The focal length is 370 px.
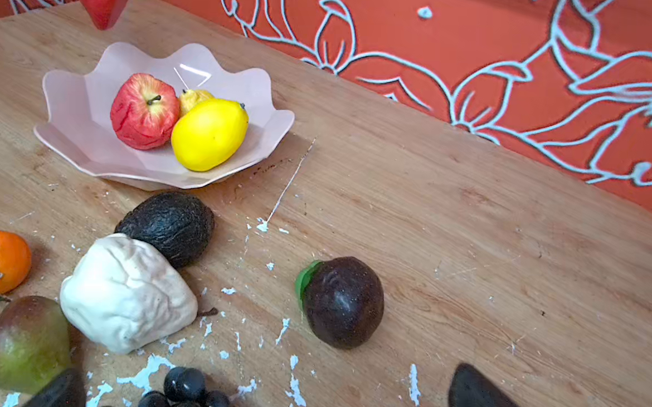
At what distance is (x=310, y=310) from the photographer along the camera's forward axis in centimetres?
28.5

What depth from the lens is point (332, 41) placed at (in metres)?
0.63

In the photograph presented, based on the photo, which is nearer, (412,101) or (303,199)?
(303,199)

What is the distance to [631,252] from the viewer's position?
1.642 ft

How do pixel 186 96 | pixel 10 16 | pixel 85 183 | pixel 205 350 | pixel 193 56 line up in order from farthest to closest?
pixel 10 16 > pixel 193 56 > pixel 186 96 > pixel 85 183 > pixel 205 350

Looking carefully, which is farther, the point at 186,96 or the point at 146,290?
the point at 186,96

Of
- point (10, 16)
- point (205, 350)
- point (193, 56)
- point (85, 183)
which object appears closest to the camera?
point (205, 350)

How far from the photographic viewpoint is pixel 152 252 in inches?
9.94

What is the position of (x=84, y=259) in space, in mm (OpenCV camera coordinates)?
(-154, 34, 221)

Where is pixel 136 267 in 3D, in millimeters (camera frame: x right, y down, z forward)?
(-123, 39, 229)

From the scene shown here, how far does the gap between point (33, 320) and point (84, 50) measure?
467 mm

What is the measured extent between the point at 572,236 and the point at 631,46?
22.3 cm

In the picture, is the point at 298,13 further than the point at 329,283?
Yes

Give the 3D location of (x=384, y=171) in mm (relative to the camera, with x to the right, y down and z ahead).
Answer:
(69, -39, 488)

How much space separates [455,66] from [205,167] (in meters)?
0.41

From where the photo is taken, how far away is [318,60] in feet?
2.16

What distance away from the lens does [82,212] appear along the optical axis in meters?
0.32

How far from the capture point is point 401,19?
22.55 inches

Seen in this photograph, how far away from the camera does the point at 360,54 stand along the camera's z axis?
623 mm

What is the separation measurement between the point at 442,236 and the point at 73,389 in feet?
1.28

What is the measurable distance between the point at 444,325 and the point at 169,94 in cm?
33.3

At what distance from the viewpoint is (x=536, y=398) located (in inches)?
12.94

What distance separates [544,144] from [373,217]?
1.042ft
